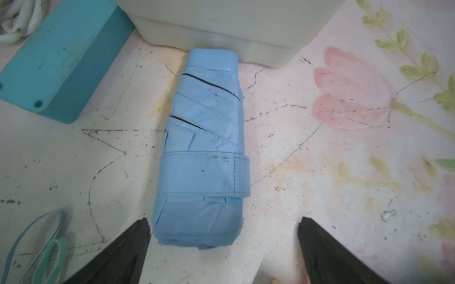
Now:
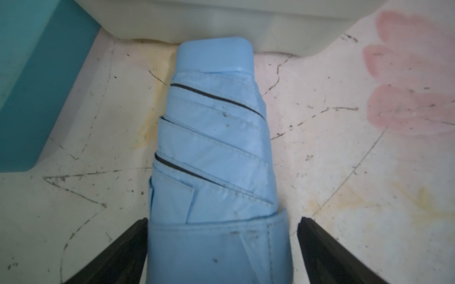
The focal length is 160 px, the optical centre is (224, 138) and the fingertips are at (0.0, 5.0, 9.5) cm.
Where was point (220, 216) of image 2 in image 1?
[207, 148]
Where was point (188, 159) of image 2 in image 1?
[191, 117]
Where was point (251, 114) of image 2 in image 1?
[232, 96]
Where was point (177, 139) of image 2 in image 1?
[185, 105]
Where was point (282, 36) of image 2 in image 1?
[258, 53]
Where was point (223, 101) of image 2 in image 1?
[216, 87]
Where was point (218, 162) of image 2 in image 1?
[209, 120]
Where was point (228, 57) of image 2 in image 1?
[221, 61]
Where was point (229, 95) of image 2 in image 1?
[220, 83]
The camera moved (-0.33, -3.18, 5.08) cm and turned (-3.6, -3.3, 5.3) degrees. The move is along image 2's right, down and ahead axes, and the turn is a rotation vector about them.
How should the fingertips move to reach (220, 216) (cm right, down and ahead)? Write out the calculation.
In image 1: (207, 148)
Lens distortion: small
Corrected for the turn = (207, 148) rotated by (3.6, 3.3, -5.3) degrees = (217, 139)
Disparity in y = 139 - 216 = -77 px
Pixels from centre = 139 - 138 = 1 px
Depth = (focal length * move down - pixels from centre * move ahead) / disparity = (160 * (-3.18) - 1 * 5.08) / (-77) = (-508.8 - 5.08) / (-77) = -513.88 / (-77) = 6.7 cm
Right of the camera: about -0.2 cm
Down from the camera: about 3.1 cm
From the fingertips = (right, down, depth) - fingertips = (-0.2, 3.1, 6.7) - (0.0, 5.0, 9.5) = (-0.2, -1.9, -2.8) cm
Between the fingers? no
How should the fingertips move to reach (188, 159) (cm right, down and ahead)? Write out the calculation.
In image 1: (191, 117)
Lens distortion: small
Corrected for the turn = (191, 117) rotated by (3.6, 3.3, -5.3) degrees = (198, 110)
Disparity in y = 110 - 159 = -49 px
Pixels from centre = 110 - 138 = -28 px
Depth = (focal length * move down - pixels from centre * move ahead) / disparity = (160 * (-3.18) - (-28) * 5.08) / (-49) = (-508.8 - (-142.24)) / (-49) = -366.56 / (-49) = 7.5 cm
Right of the camera = (x - centre x) * depth / focal length = (188 - 224) * 7.5 / 160 = -1.7 cm
Down from the camera = (y - centre y) * depth / focal length = (159 - 138) * 7.5 / 160 = 1.0 cm
From the fingertips = (right, down, depth) - fingertips = (-1.7, 1.0, 7.5) - (0.0, 5.0, 9.5) = (-1.7, -4.0, -2.0) cm
Between the fingers? no
